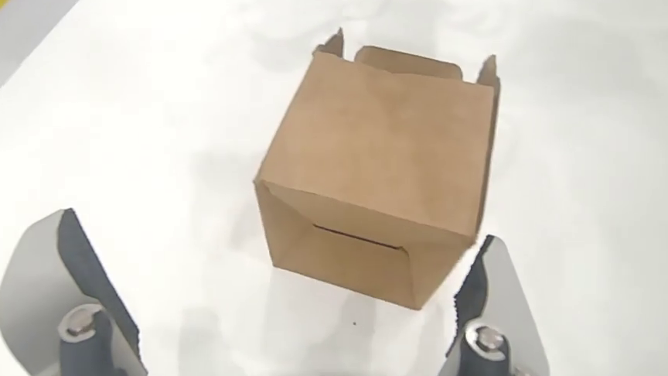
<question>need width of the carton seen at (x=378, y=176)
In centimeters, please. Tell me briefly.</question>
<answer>The true width of the carton seen at (x=378, y=176) is 8.1 centimeters.</answer>
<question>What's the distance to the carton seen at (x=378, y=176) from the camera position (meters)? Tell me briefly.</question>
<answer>From where the picture was taken, the carton seen at (x=378, y=176) is about 0.134 meters away.</answer>
